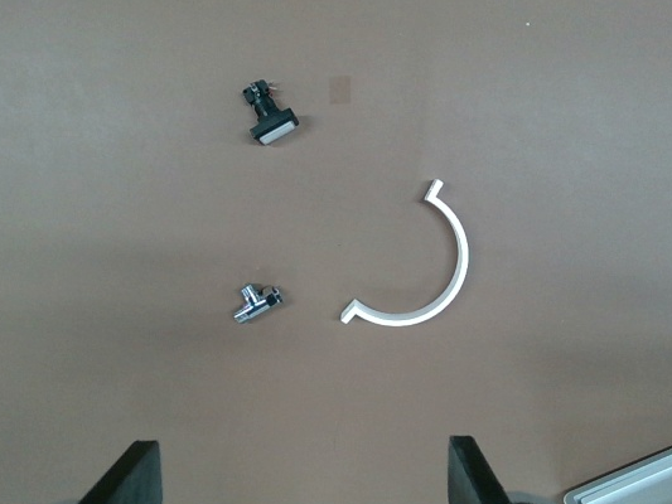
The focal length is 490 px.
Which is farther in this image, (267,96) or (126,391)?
(126,391)

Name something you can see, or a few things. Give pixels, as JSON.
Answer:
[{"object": "white half-ring", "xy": [460, 260]}]

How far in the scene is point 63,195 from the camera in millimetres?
571

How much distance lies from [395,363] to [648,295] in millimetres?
309

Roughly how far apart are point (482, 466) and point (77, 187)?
0.573 meters

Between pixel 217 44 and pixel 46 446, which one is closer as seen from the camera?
pixel 217 44

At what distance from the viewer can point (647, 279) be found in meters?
0.566

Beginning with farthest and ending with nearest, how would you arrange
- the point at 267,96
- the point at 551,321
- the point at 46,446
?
the point at 46,446 → the point at 551,321 → the point at 267,96

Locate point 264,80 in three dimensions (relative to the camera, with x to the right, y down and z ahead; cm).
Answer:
(-7.9, -18.8, 53.9)

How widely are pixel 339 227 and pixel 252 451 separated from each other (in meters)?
0.305

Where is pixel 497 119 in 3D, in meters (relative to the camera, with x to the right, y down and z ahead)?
(0.180, -0.148, 0.546)

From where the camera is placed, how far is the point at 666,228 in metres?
0.557

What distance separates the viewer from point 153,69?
0.548 meters

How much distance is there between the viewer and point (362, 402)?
0.597 metres

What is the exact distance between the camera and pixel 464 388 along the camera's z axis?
59.1 cm

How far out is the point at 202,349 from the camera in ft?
1.946

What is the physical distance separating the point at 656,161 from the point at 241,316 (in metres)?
0.504

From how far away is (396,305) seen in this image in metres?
0.579
